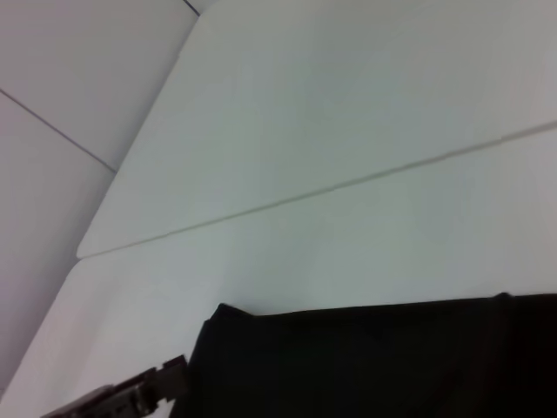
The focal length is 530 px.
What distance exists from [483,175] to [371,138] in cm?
12.6

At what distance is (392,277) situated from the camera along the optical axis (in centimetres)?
34.9

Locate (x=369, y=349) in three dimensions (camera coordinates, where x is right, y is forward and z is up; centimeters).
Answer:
(5.3, 32.6, -8.5)

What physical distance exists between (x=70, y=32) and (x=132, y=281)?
49.6cm

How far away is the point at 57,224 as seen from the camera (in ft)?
2.741

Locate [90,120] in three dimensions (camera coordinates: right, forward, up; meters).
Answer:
(-0.323, 0.892, 0.152)

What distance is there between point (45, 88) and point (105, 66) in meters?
0.119

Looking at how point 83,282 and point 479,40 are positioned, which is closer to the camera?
point 479,40

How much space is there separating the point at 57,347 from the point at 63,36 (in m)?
0.511

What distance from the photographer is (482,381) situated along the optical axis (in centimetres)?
26.5

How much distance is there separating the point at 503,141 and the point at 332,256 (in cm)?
14.3

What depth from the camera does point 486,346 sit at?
275mm

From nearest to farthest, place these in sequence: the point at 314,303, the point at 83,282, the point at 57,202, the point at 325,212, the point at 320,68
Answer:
1. the point at 314,303
2. the point at 325,212
3. the point at 320,68
4. the point at 83,282
5. the point at 57,202

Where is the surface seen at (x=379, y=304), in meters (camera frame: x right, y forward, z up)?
(0.062, 0.344, -0.061)

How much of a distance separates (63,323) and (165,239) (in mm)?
192

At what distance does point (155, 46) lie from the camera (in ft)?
3.290

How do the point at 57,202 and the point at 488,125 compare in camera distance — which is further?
the point at 57,202

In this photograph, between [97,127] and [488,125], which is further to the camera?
[97,127]

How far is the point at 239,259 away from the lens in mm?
486

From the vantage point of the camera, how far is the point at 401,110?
17.58 inches

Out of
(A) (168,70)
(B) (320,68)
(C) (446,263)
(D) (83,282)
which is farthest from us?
(A) (168,70)

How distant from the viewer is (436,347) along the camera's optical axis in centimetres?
29.5

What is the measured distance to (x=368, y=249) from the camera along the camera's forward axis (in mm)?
379
